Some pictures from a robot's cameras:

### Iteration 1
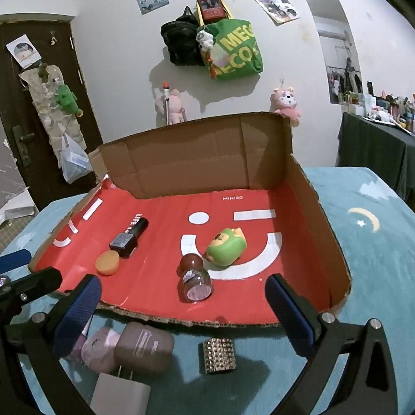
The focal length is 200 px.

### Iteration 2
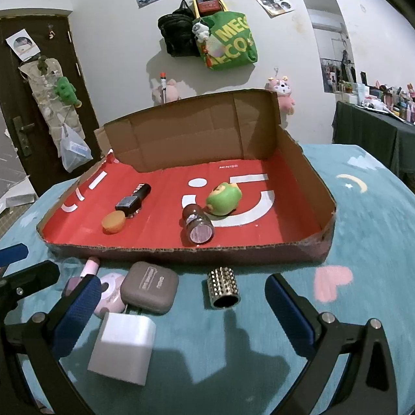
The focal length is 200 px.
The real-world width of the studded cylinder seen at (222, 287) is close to 0.024 m.

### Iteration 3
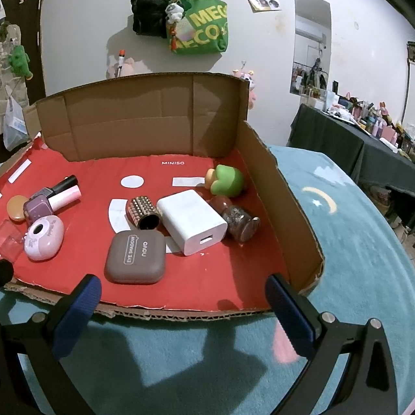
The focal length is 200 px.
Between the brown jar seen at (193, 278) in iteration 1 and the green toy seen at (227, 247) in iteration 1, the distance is 0.049 m.
